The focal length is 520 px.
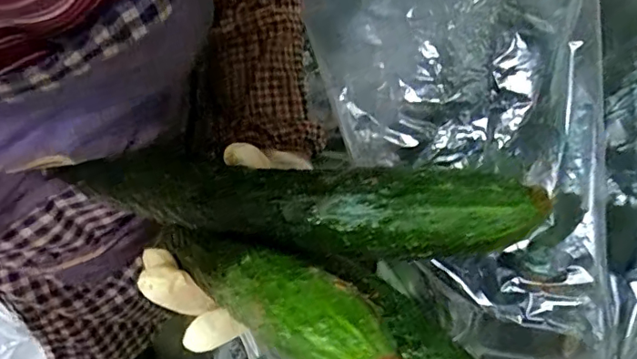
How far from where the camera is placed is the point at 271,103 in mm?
381

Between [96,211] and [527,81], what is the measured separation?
0.369 metres

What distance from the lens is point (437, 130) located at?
25.5cm

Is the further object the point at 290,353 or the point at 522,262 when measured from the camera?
the point at 522,262

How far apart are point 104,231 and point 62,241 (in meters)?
0.041

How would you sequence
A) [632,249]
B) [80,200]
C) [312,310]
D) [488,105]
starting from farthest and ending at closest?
[80,200] > [632,249] > [488,105] > [312,310]

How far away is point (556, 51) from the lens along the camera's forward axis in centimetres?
25.1

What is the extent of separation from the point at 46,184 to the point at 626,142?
39.0 cm

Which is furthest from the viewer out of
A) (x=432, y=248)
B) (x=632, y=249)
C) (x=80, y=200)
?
(x=80, y=200)

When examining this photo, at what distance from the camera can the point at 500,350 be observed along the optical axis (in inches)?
10.56

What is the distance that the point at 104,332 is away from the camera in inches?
25.46

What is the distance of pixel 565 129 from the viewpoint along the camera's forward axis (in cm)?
25.6

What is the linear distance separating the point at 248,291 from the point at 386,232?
0.062 meters

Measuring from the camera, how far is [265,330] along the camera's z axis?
200 millimetres

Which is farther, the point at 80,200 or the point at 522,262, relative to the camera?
the point at 80,200

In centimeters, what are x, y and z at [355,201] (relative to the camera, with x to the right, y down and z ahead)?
(1.6, 0.9, 22.0)

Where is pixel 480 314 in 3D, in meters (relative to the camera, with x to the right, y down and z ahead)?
(0.080, 0.067, 0.257)

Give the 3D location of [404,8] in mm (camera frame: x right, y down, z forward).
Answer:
(41, -82, 250)

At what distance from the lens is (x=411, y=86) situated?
0.253 meters

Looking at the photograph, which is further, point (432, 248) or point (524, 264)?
point (524, 264)

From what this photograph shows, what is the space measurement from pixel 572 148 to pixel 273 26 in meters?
0.226

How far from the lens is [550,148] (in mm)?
256

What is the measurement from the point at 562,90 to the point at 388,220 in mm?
115
